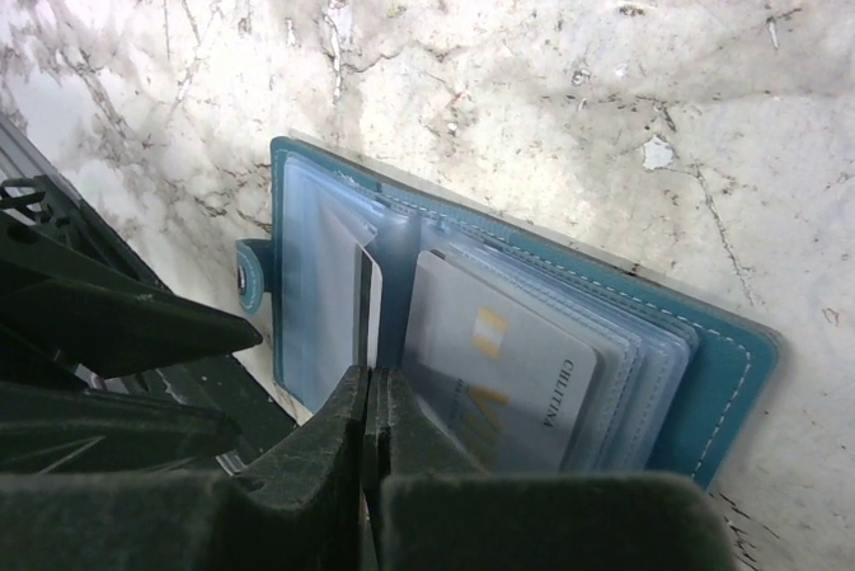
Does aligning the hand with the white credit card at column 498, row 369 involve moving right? Yes.
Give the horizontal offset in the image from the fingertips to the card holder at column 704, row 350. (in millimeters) 63 mm to the right to line up with the card holder at column 704, row 350.
